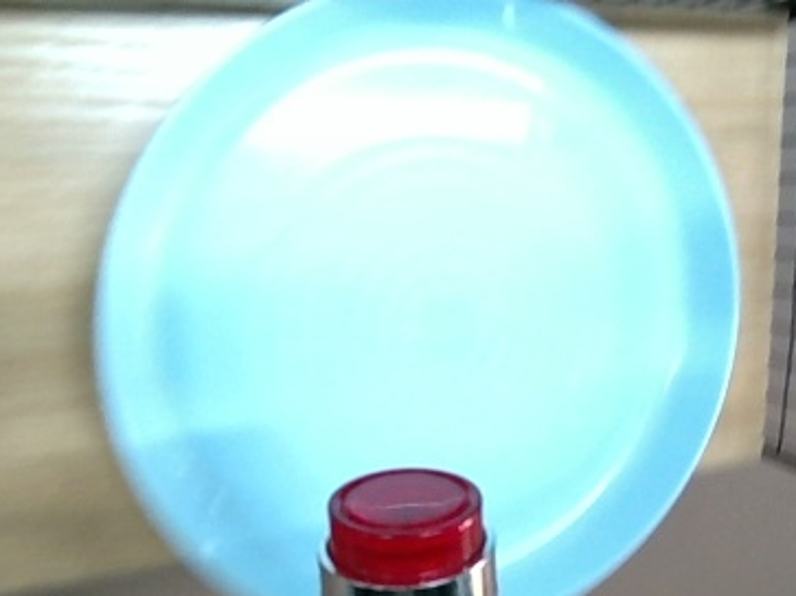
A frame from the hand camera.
Prompt: Measure the width of the red button at (406, 524) from the image.
Response: 0.021 m

Prompt: Depth estimate for the plate at (424, 233), please.
A. 0.177 m B. 0.126 m C. 0.249 m
Response: C

Prompt: how far away is the red button at (406, 524) from the camera in this shot
A. 1.172 m B. 0.118 m C. 0.545 m D. 0.253 m
Response: B

